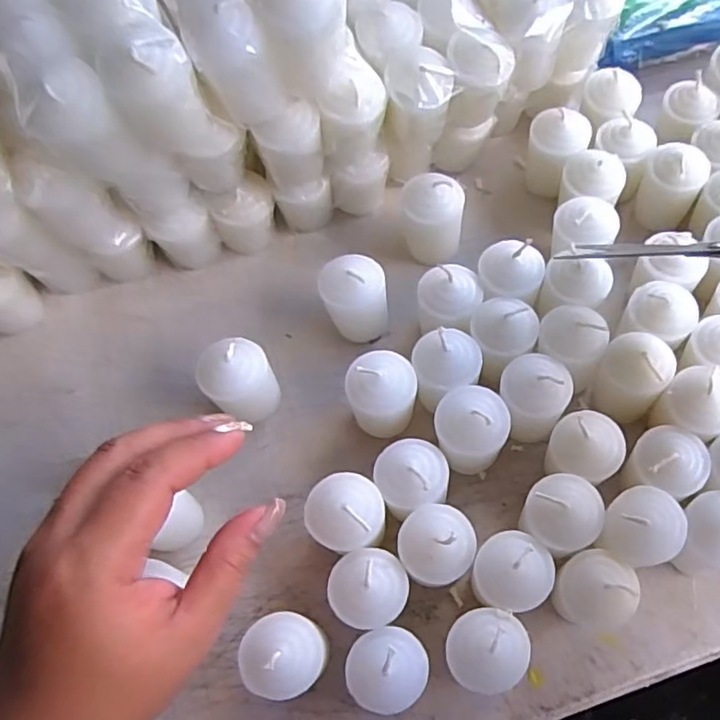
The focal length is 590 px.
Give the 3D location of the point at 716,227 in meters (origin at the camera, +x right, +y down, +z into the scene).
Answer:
(0.212, -0.076, 0.344)

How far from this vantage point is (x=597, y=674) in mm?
270

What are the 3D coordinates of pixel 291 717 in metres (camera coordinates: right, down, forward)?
(-0.034, 0.180, 0.277)

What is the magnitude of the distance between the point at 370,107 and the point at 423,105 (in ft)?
0.104

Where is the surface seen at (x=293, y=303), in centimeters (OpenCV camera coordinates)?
(-3.8, -3.1, 40.1)

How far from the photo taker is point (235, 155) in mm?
366

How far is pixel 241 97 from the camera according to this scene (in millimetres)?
335

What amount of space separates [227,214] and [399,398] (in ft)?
0.526

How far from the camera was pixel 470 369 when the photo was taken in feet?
1.045

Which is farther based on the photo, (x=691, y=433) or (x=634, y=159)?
(x=634, y=159)

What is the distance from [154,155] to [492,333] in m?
0.194

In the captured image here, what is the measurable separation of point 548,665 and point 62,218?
34.8cm

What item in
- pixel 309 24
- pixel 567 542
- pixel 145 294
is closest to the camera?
pixel 567 542

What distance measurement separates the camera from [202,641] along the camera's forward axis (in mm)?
215

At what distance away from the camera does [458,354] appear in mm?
317

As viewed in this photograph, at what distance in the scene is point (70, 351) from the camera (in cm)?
40.3

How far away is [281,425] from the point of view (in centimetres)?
35.7

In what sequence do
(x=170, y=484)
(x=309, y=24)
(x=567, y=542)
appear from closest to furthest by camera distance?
(x=170, y=484) → (x=567, y=542) → (x=309, y=24)

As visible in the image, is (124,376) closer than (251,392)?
No

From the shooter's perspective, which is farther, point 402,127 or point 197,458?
point 402,127

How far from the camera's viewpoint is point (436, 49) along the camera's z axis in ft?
1.239

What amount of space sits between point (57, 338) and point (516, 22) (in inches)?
13.13

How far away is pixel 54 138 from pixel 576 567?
306 millimetres
